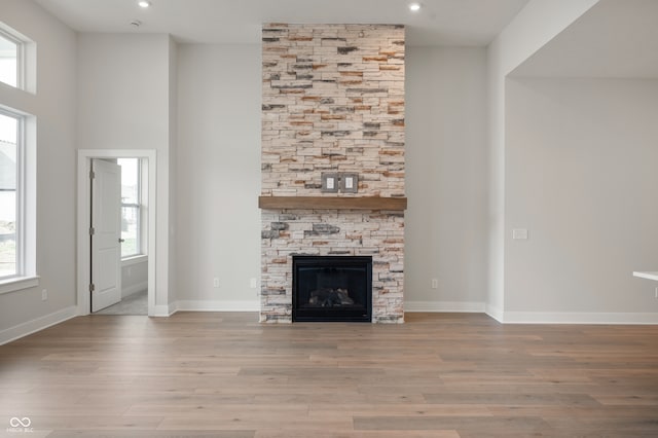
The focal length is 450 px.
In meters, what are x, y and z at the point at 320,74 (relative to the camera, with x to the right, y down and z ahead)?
(-0.10, -1.71, 5.29)

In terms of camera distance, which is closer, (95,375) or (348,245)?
(95,375)

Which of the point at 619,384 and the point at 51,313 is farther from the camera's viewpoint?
the point at 51,313

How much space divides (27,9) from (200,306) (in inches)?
150

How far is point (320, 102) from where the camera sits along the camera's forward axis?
208 inches

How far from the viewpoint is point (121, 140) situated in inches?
219

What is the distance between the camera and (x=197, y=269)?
5852 millimetres

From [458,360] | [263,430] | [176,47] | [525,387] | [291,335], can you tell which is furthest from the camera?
[176,47]

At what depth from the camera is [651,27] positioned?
3830mm

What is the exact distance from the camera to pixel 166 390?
3148 mm

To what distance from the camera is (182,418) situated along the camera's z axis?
8.87 ft

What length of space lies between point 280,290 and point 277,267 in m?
0.27

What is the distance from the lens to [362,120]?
5285mm

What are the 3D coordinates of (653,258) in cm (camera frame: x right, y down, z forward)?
(381, 47, 527)

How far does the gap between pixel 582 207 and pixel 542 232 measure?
0.56 meters

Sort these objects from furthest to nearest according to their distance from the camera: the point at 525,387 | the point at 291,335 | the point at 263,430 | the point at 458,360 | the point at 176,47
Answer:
the point at 176,47 > the point at 291,335 > the point at 458,360 > the point at 525,387 > the point at 263,430

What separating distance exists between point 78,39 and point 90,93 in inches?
27.2

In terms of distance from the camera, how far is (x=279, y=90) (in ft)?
17.3

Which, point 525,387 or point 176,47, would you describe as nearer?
point 525,387

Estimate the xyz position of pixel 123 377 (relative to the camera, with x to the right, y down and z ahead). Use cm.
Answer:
(-155, 120, 339)

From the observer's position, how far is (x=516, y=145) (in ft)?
17.3

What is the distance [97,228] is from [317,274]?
9.45 feet

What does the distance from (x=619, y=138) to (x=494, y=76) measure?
1.63 m
